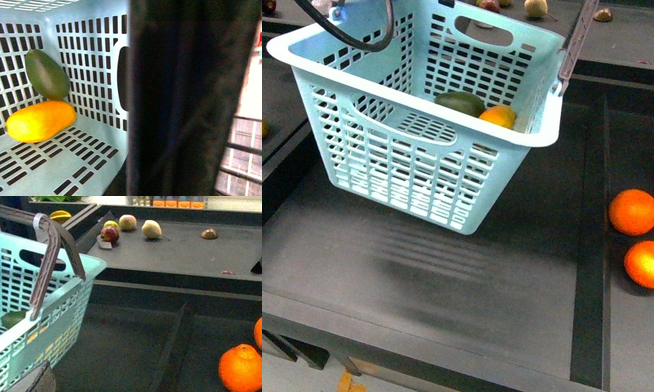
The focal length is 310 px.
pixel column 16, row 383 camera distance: 8.4 cm
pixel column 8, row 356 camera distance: 38.7 cm
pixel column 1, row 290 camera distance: 70.5 cm
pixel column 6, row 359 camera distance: 38.7 cm
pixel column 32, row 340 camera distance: 42.9 cm
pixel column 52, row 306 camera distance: 43.8 cm
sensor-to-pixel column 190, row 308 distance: 82.6 cm
